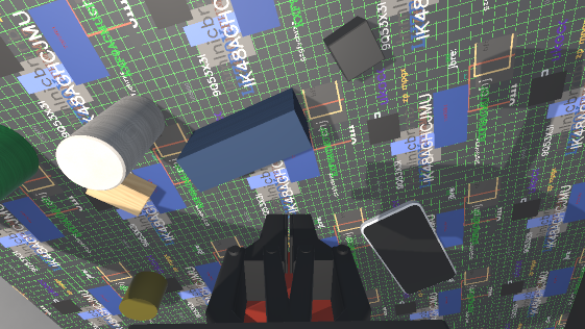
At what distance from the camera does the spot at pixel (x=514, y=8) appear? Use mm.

240 millimeters, roughly.

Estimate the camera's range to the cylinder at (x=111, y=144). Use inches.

Somewhere near 8.0 inches.

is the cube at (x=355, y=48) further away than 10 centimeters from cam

yes

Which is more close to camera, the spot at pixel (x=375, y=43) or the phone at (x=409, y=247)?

Going with the spot at pixel (x=375, y=43).

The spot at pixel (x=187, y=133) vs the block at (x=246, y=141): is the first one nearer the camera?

no

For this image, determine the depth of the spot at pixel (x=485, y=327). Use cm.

Roughly 48.9 centimeters from the viewpoint.

